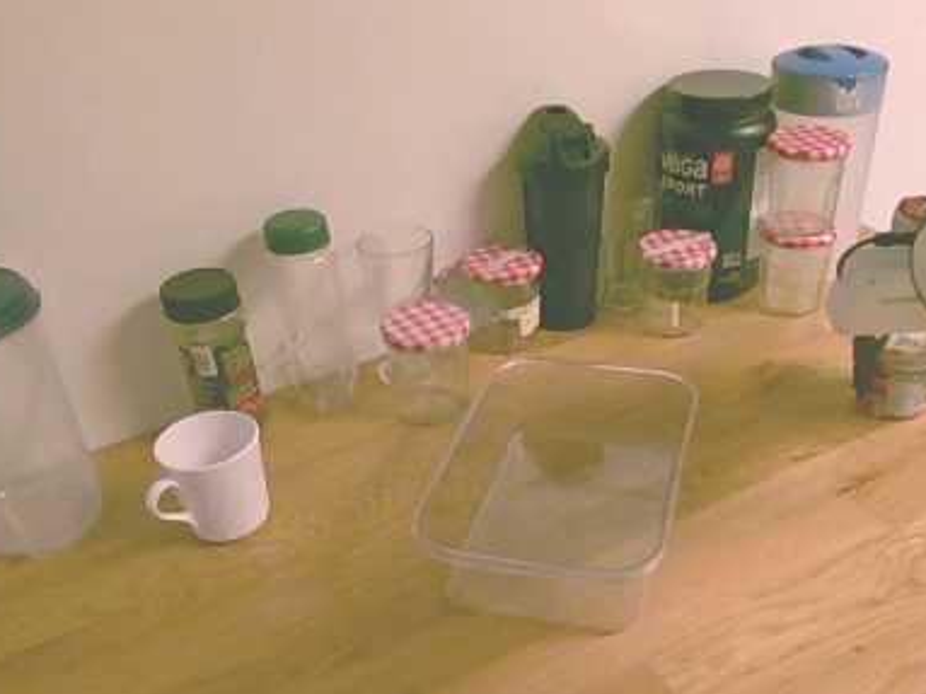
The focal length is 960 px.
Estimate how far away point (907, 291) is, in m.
0.747
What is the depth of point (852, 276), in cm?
74.1
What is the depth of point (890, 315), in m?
0.765
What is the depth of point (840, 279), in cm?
75.9
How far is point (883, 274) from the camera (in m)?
0.727
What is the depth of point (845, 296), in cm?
75.0
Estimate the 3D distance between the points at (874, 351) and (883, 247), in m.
0.114
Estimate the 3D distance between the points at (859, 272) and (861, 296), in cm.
2.1
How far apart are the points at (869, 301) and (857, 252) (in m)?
0.044
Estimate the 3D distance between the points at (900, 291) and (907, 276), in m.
0.019
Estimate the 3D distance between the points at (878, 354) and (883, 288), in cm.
8.9
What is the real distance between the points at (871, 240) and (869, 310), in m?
0.064
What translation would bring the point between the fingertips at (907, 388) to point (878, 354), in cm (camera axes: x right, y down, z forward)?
-4.9, -2.4, -5.8
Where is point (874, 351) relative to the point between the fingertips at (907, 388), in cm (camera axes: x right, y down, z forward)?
-5.4, -2.6, -6.1
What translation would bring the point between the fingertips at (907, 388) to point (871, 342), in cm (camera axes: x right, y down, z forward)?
-6.0, -3.3, -7.1
